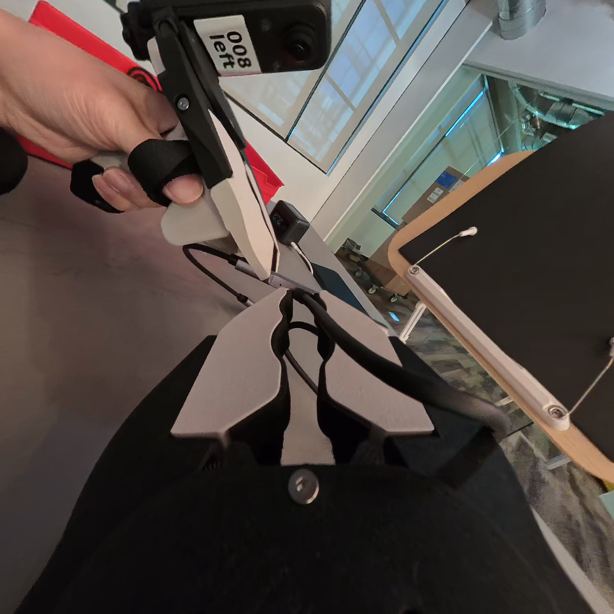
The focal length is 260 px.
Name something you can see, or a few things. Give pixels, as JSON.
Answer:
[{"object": "hub", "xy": [292, 282]}]

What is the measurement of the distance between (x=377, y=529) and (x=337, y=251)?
4.029 meters

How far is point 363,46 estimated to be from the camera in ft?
8.226

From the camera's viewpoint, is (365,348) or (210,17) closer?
(365,348)

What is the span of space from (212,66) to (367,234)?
178.08 inches

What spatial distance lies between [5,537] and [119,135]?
18.6 centimetres

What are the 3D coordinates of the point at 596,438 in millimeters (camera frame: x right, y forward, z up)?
(244, 218, -111)

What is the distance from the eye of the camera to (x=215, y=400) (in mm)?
72

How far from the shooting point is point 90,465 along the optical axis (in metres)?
0.130

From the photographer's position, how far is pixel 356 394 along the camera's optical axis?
0.073m

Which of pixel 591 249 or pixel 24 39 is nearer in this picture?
pixel 24 39

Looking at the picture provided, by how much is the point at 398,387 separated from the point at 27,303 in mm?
225

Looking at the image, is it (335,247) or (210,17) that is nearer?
(210,17)

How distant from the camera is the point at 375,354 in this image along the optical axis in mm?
83

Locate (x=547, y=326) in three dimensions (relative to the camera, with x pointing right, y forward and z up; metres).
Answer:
(0.241, 0.259, -0.020)

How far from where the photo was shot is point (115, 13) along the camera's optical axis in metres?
1.685

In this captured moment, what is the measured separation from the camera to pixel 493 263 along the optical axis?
302 millimetres

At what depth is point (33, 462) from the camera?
0.390 ft
